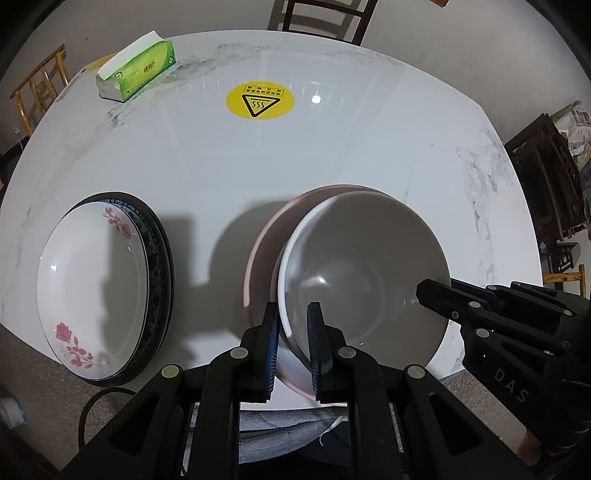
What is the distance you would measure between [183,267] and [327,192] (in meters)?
0.150

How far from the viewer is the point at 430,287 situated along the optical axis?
0.418 ft

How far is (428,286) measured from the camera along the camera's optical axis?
0.130 m

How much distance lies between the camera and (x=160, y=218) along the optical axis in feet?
0.680

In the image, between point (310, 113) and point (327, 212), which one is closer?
point (327, 212)

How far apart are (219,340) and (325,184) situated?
7.73 inches

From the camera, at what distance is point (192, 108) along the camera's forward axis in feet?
0.821

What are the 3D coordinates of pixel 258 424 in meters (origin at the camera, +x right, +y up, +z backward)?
(-0.039, -0.187, -0.190)

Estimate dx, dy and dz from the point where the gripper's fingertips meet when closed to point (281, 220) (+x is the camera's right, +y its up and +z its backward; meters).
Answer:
(-0.008, 0.054, -0.007)

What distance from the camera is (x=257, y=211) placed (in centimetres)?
22.6

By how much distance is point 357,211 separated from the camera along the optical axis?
0.449ft

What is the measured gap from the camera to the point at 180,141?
0.233m

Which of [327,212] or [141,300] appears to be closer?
[327,212]

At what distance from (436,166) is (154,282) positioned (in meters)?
0.402

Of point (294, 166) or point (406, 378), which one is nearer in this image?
point (406, 378)

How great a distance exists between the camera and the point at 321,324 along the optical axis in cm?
9.7

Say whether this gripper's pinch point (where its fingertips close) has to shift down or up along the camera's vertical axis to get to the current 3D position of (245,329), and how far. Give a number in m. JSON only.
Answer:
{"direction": "down", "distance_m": 0.037}

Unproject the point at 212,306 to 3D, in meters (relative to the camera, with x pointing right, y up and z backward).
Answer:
(-0.075, -0.051, -0.196)

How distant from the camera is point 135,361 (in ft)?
0.448

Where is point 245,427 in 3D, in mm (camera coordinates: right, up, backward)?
(-54, -192, -188)

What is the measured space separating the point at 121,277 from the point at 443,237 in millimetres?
386

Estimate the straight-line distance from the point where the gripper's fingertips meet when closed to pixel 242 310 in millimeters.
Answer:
86

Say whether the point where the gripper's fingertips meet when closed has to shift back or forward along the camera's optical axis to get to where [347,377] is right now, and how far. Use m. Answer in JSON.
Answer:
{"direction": "back", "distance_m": 0.061}

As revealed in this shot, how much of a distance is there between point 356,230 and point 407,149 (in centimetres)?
23.8

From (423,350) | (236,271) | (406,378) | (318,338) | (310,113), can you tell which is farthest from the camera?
(310,113)

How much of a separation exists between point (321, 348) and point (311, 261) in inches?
3.32

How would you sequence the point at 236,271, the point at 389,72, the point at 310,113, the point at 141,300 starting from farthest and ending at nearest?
the point at 389,72
the point at 310,113
the point at 236,271
the point at 141,300
